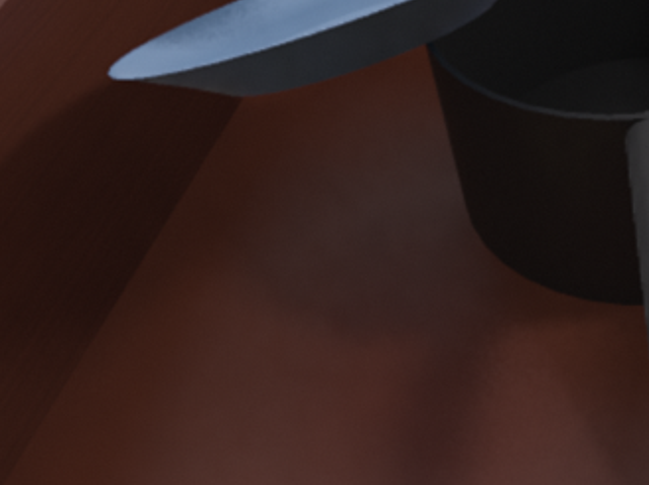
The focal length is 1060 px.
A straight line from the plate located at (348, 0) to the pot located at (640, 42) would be 7.4 in long.
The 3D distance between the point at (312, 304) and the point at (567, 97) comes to 7.7 in.
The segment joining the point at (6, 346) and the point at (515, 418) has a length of 9.2 in.
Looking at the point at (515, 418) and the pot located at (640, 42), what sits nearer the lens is the point at (515, 418).
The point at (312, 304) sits 21.2 in from the camera.
